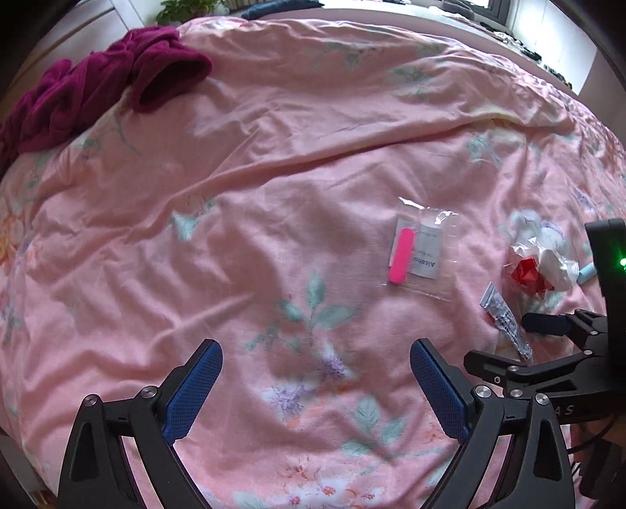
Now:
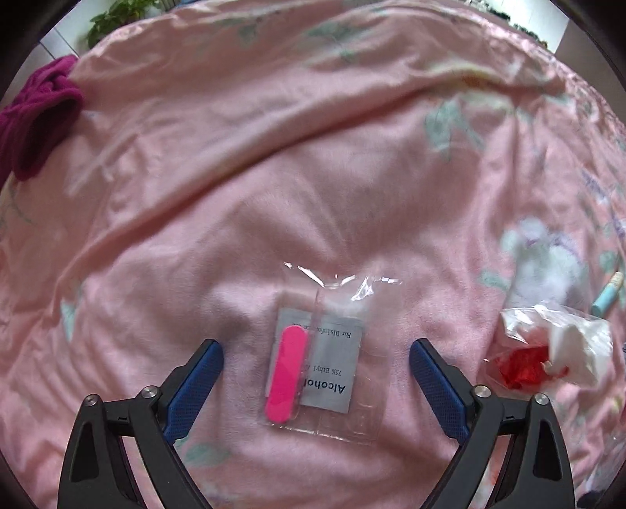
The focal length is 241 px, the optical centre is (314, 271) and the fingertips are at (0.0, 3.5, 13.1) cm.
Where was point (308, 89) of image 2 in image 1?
[402, 113]
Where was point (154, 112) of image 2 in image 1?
[278, 97]
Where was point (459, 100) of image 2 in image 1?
[488, 134]
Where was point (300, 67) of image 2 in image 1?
[390, 95]
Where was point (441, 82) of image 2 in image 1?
[478, 121]
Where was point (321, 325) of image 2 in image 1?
[421, 230]
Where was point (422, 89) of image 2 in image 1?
[467, 124]
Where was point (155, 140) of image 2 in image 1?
[290, 116]
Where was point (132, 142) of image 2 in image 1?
[265, 113]
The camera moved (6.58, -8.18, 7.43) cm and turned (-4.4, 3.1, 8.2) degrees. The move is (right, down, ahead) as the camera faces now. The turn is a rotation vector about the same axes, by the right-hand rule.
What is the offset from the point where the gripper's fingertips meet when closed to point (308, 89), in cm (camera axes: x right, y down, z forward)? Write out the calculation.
Match in image 1: (402, 113)
Lens distortion: too large to triangulate
Depth by eye ~ 14.0 cm
Right of the camera ~ -0.5 cm
Down from the camera ~ -13.3 cm
From the fingertips = (right, down, depth) - fingertips = (-0.5, -13.3, 14.0) - (0.0, 3.5, 13.1) = (-0.5, -16.8, 0.9) cm
Between the fingers? no
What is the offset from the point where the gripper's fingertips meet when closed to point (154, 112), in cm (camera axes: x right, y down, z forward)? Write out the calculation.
Match in image 1: (278, 97)
Lens distortion: too large to triangulate
Depth by eye ~ 15.7 cm
Right of the camera ~ -15.6 cm
Down from the camera ~ -15.6 cm
From the fingertips = (right, down, depth) - fingertips = (-15.6, -15.6, 15.7) - (0.0, 3.5, 13.1) = (-15.6, -19.1, 2.6) cm
Between the fingers? no
